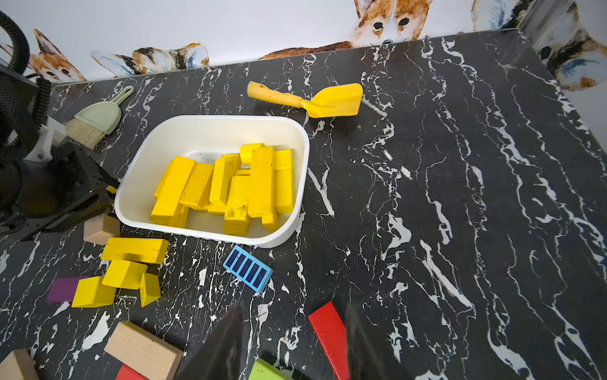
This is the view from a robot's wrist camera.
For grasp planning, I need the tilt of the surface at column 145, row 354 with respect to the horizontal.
1 degree
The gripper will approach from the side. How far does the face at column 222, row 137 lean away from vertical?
7 degrees
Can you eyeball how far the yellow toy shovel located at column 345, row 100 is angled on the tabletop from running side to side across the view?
8 degrees
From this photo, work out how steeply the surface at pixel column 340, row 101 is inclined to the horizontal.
11 degrees
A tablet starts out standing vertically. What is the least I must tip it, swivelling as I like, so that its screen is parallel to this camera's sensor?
62 degrees
